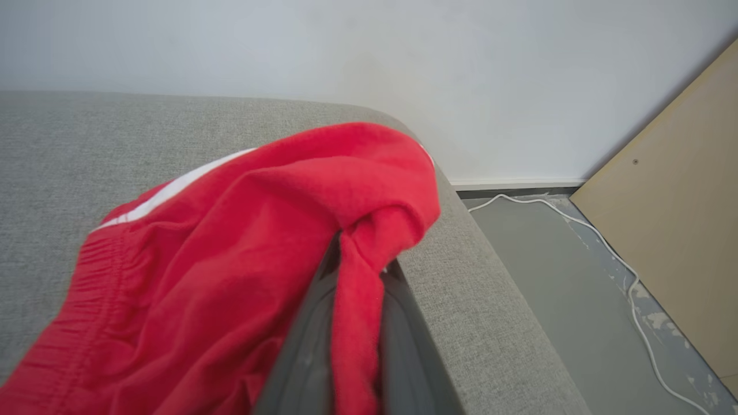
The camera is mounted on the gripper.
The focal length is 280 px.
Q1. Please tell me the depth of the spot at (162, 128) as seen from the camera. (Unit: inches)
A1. about 7 in

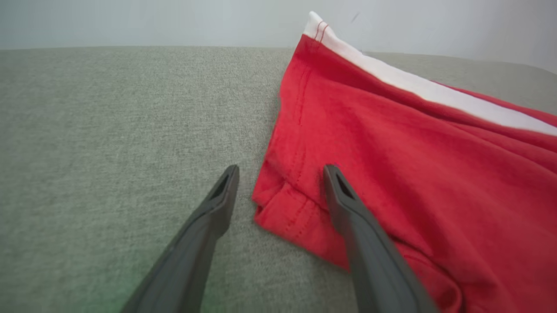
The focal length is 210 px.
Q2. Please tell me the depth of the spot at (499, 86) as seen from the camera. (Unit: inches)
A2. about 11 in

